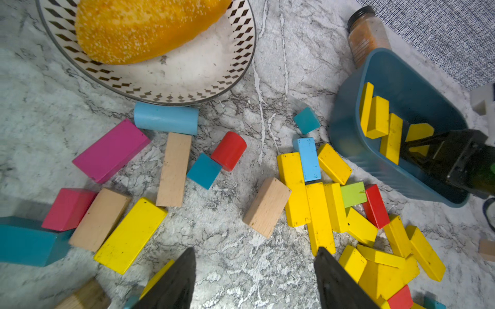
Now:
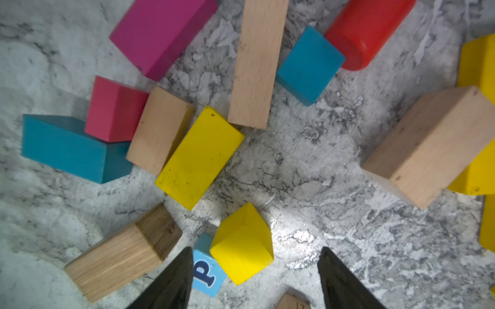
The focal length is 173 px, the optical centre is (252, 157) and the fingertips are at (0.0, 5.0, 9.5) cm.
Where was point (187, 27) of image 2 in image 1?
[131, 154]
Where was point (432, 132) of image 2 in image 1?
[263, 199]
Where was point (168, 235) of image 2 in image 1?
[100, 302]
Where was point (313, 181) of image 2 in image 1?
[215, 235]
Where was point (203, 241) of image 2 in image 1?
[130, 302]
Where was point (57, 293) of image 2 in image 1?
out of view
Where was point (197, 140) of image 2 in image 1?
[132, 220]
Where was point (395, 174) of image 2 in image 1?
[251, 221]
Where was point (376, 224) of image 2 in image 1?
[258, 256]
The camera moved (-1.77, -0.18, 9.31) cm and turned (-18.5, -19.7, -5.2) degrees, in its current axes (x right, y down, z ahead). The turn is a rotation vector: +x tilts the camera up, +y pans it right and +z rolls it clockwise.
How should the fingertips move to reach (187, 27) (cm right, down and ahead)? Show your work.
Match in image 1: (131, 154)
Lens distortion: small, but non-square pixels can throw off triangulation
Depth by eye ≈ 10.0 cm
Right of the camera ≈ -3.8 cm
Down from the camera ≈ -7.0 cm
From the fingertips = (right, down, depth) − fingertips = (-3.8, -7.0, 10.0) − (0.0, 5.0, 9.5) = (-3.8, -12.0, 0.5) cm
If I closed now, would that point be between the fingertips? no
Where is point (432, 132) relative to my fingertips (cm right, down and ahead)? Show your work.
Match in image 1: (263, 199)
Lens distortion: small
With the camera's turn undone = (263, 199) rotated by (18.5, 19.7, 5.2) degrees = (324, 147)
Disparity in x = 324 − 432 = -108 px
Pixels from centre = 324 − 252 = 72 px
Depth = (focal length × move right − pixels from centre × move ahead) / disparity = (173 × (-1.77) − 72 × 9.31) / (-108) = (-306.21 − 670.32) / (-108) = -976.53 / (-108) = 9.0 cm
Right of the camera = (x − centre x) × depth / focal length = (432 − 252) × 9.0 / 173 = 9.4 cm
Down from the camera = (y − centre y) × depth / focal length = (132 − 157) × 9.0 / 173 = -1.3 cm
From the fingertips = (right, down, depth) − fingertips = (9.4, -1.3, 9.0) − (0.0, 5.0, 9.5) = (9.4, -6.3, -0.5) cm
If I closed now, would that point be between the fingertips? no
